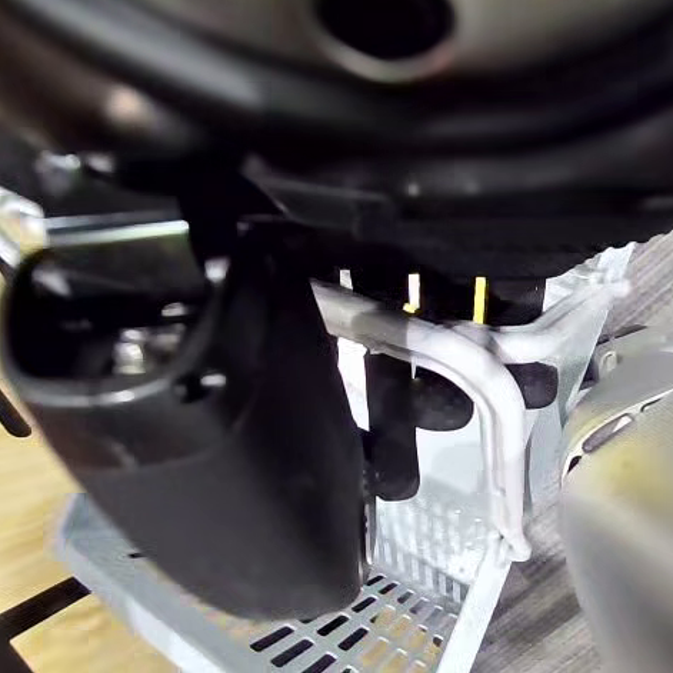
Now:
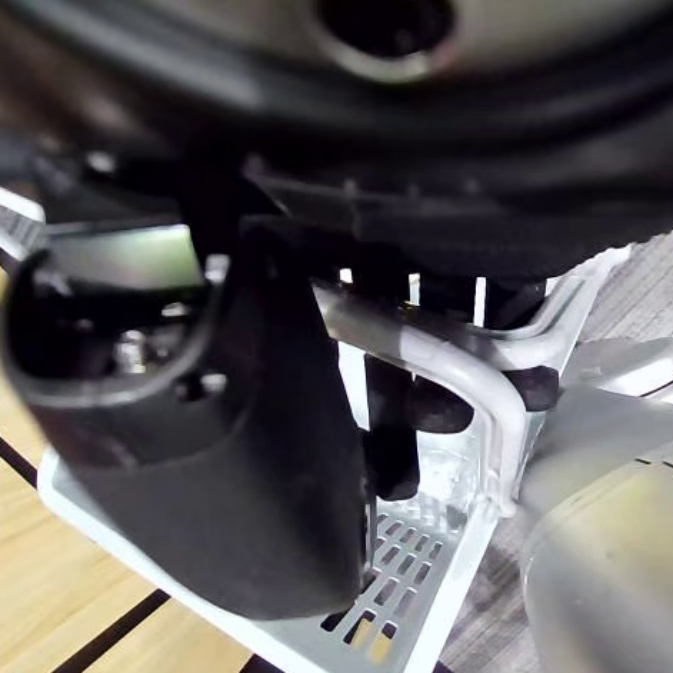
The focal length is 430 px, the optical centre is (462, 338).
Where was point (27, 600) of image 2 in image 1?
[52, 490]
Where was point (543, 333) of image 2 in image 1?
moved
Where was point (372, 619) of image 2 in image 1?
hidden
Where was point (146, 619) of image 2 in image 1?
hidden
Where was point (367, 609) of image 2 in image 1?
hidden
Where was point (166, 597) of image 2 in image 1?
hidden
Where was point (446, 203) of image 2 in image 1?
on the gripper
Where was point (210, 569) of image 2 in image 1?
on the gripper
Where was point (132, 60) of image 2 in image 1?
on the gripper
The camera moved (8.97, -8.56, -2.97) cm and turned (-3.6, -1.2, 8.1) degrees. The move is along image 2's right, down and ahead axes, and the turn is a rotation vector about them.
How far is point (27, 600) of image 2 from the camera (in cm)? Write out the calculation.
Match in image 1: (52, 490)
Lens distortion: too large to triangulate
Estimated depth: about 32.5 cm
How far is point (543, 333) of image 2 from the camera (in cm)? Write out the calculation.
Match in image 1: it moved, so can't triangulate
Estimated depth: about 9.1 cm
